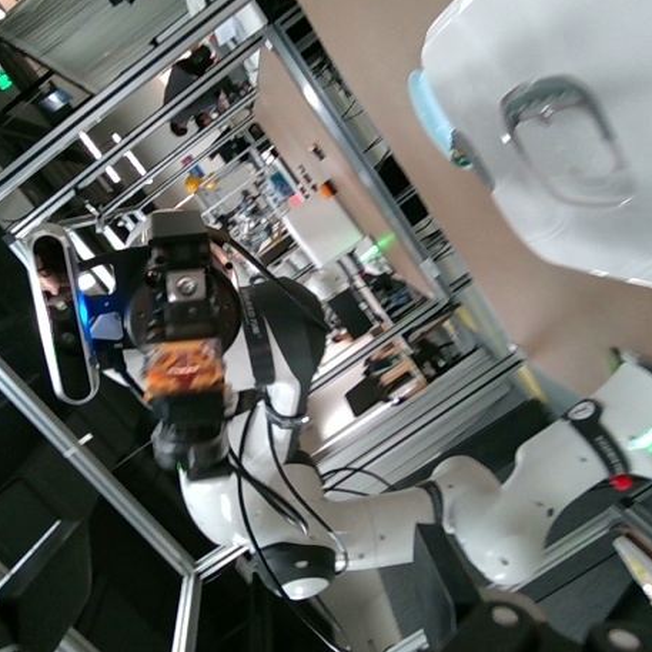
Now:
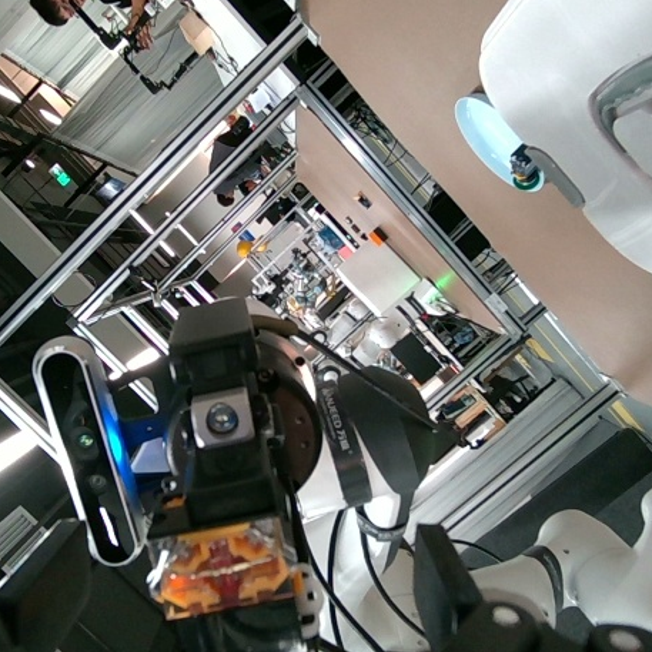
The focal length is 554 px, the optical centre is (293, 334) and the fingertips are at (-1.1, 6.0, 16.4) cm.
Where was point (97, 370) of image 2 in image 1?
[74, 254]
